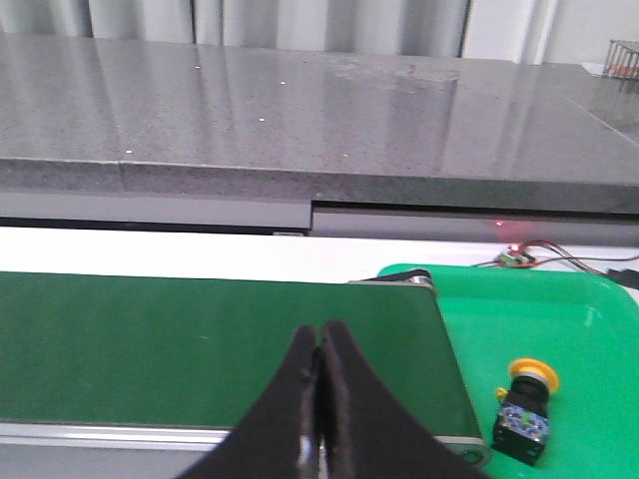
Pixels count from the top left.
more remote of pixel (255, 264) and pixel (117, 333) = Pixel (255, 264).
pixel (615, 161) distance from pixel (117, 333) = 24.7 inches.
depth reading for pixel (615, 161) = 25.5 inches.
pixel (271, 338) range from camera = 14.9 inches.
